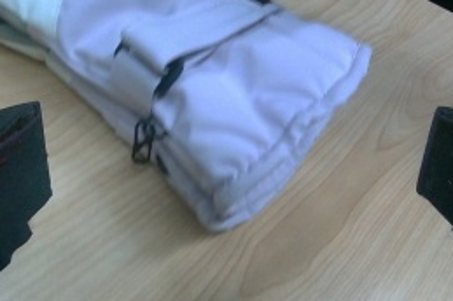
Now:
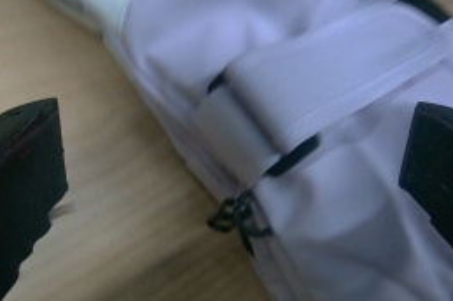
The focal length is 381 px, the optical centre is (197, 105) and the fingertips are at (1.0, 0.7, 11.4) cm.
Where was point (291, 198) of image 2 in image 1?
[174, 107]
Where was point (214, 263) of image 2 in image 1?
[147, 199]
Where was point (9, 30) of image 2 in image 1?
out of view
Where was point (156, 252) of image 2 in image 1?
[101, 198]
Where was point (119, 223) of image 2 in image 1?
[70, 182]
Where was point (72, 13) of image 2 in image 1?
[19, 47]
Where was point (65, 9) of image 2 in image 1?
[14, 45]
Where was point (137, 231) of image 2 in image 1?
[84, 186]
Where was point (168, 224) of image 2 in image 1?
[108, 179]
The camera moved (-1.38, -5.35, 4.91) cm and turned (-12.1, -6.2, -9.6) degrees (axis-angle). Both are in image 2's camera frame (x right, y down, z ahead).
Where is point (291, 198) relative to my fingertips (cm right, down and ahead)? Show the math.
Same point in image 1: (174, 107)
Lens distortion: small
With the camera's turn undone = (174, 107) rotated by (12.1, 6.2, 9.6) degrees = (222, 25)
Parallax in y = 25 - 198 = -173 px
Pixels from centre = 25 - 105 = -80 px
Depth = (focal length × move down - pixels from centre × move ahead) / parallax = (381 × (-5.35) - (-80) × 4.91) / (-173) = (-2038.35 - (-392.8)) / (-173) = -1645.55 / (-173) = 9.5 cm
Right of the camera = (x - centre x) × depth / focal length = (291 - 197) × 9.5 / 381 = 2.3 cm
Down from the camera = (y - centre y) × depth / focal length = (198 - 105) × 9.5 / 381 = 2.3 cm
Offset = (right, down, depth) - fingertips = (2.3, 2.3, 9.5) - (1.0, 0.7, 11.4) = (1.3, 1.6, -1.9) cm
Between the fingers? yes
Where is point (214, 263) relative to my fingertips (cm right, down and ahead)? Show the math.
Same point in image 1: (147, 199)
Lens distortion: small
With the camera's turn undone = (147, 199) rotated by (12.1, 6.2, 9.6) degrees = (181, 111)
Parallax in y = 111 - 263 = -152 px
Pixels from centre = 111 - 105 = 6 px
Depth = (focal length × move down - pixels from centre × move ahead) / parallax = (381 × (-5.35) - 6 × 4.91) / (-152) = (-2038.35 - 29.46) / (-152) = -2067.81 / (-152) = 13.6 cm
Right of the camera = (x - centre x) × depth / focal length = (214 - 197) × 13.6 / 381 = 0.6 cm
Down from the camera = (y - centre y) × depth / focal length = (263 - 105) × 13.6 / 381 = 5.6 cm
Offset = (right, down, depth) - fingertips = (0.6, 5.6, 13.6) - (1.0, 0.7, 11.4) = (-0.4, 4.9, 2.2) cm
Between the fingers? no
